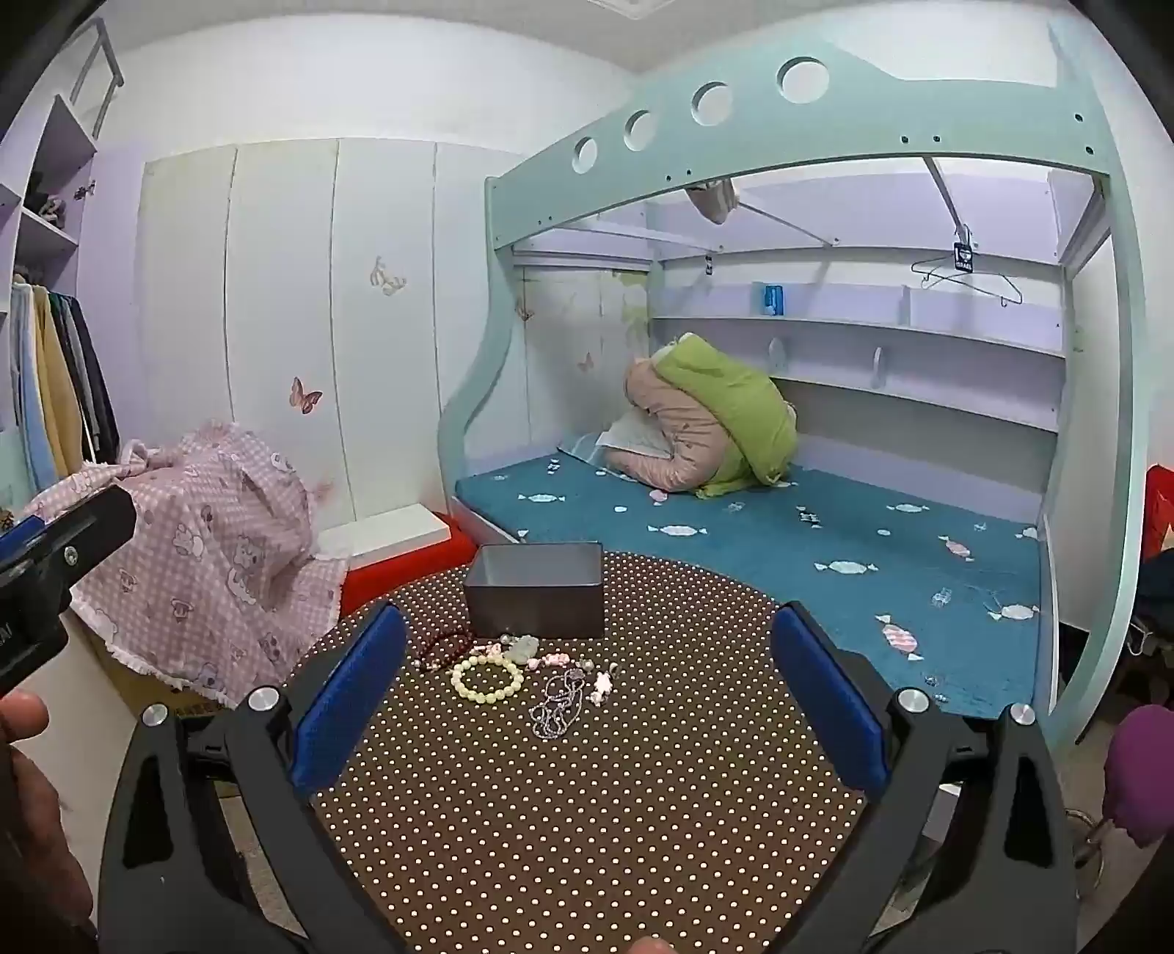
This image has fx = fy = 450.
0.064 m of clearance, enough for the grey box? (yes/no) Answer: no
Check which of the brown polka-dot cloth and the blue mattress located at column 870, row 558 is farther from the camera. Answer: blue mattress
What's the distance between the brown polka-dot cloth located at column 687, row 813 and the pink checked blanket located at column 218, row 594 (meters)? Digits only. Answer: 0.87
